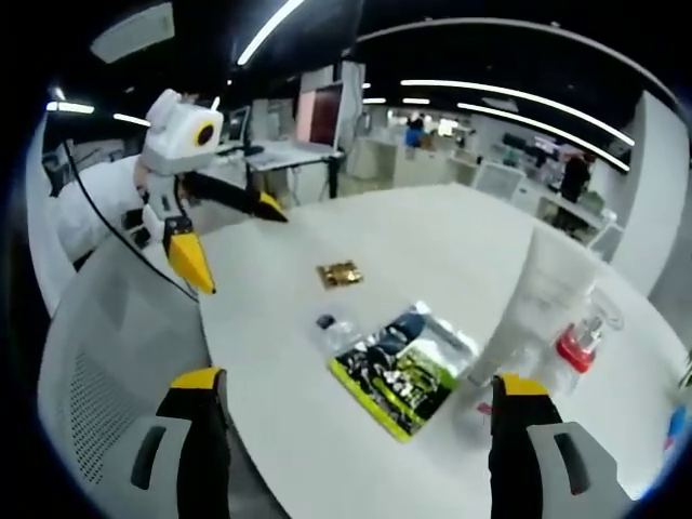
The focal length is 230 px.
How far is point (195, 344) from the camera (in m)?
0.233
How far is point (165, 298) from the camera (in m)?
0.227
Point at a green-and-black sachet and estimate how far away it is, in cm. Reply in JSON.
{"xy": [406, 364], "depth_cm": 23.7}
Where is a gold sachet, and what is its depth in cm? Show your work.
Position in the image: (340, 274)
Opposite edges: (322, 278), (359, 270)
Size in pixels = √((359 - 322)² + (278 - 270)²) = 38 px
True size ≈ 6.3 cm
Distance = focal length · true size / size in pixels = 230 · 6.3 / 38 = 38.1 cm
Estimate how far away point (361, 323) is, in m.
0.290
